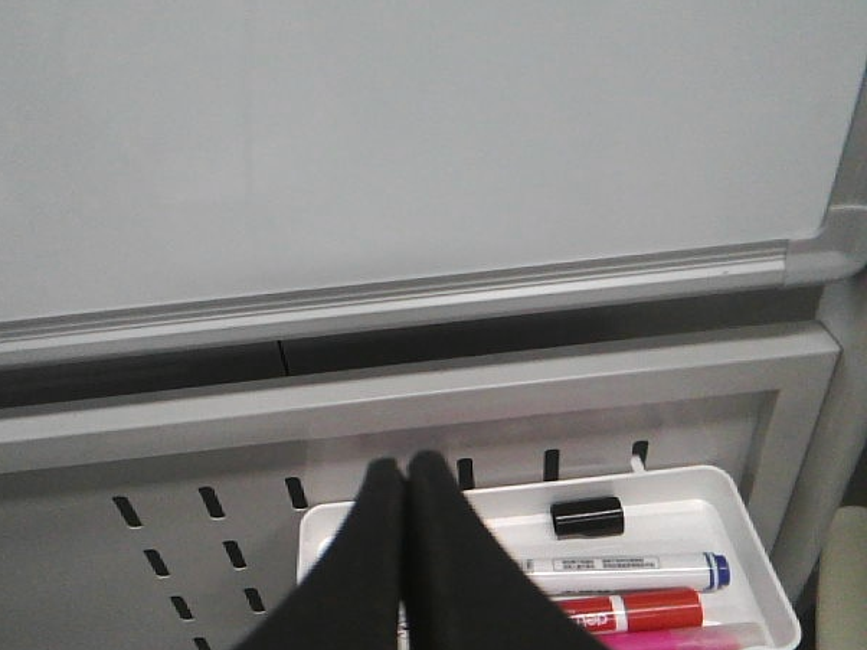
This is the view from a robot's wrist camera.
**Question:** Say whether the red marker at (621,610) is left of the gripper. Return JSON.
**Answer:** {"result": false}

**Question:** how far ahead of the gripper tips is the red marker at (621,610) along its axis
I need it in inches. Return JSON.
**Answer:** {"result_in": 5.1}

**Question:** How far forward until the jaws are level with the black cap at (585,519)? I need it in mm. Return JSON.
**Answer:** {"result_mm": 170}

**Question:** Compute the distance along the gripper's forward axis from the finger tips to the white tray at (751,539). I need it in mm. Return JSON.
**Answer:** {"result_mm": 151}

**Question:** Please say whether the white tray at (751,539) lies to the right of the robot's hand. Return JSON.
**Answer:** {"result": true}

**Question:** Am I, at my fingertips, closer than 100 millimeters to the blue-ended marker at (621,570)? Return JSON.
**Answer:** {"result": false}

